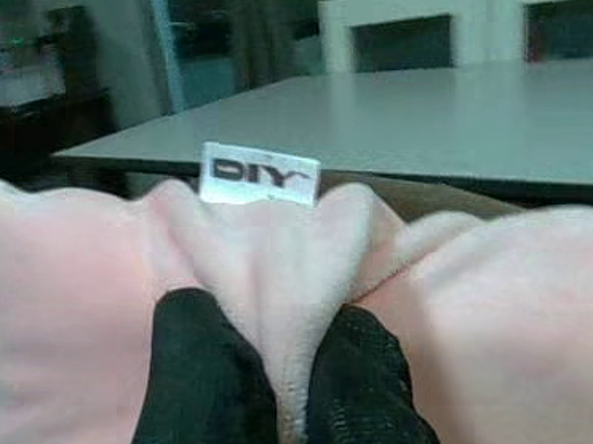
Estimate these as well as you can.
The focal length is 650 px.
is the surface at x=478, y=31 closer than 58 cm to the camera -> no
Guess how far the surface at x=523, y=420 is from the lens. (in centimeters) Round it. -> ~10 cm
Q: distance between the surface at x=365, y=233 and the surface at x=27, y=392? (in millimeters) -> ~69 mm
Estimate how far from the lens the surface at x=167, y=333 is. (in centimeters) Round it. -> ~8 cm
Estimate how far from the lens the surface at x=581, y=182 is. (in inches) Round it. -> ~23 in
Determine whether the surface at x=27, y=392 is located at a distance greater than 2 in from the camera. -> yes
